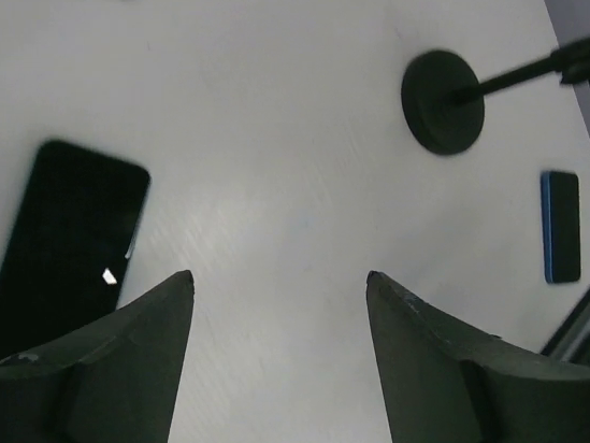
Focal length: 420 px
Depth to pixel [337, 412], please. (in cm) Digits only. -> 35.9
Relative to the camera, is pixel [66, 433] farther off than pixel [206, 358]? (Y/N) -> N.
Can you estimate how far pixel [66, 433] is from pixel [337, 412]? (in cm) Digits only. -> 33.3
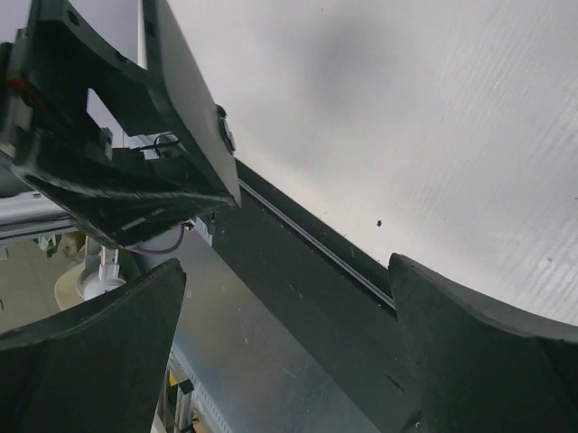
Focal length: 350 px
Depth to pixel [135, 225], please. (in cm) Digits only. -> 22.8
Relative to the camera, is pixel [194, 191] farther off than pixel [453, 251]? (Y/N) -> N.
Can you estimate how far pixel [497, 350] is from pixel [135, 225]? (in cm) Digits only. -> 21.4
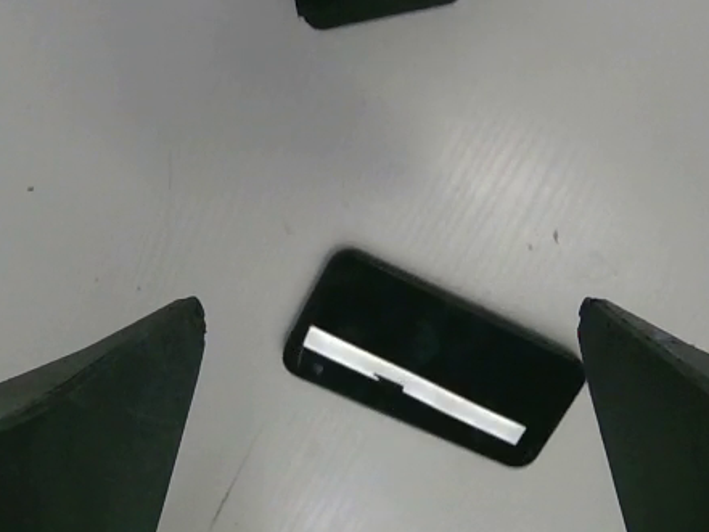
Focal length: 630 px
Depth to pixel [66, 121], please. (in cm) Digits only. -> 27.8
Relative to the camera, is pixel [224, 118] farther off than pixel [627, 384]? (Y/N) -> Y.
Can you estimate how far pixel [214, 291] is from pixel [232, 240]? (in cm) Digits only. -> 2.7
